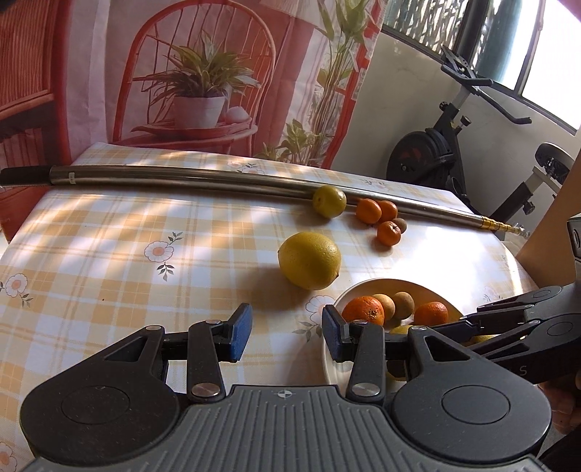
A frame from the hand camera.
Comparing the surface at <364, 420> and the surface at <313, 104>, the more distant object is the surface at <313, 104>.
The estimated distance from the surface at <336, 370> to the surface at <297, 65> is 81.1cm.
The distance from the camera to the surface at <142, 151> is 42.3cm.
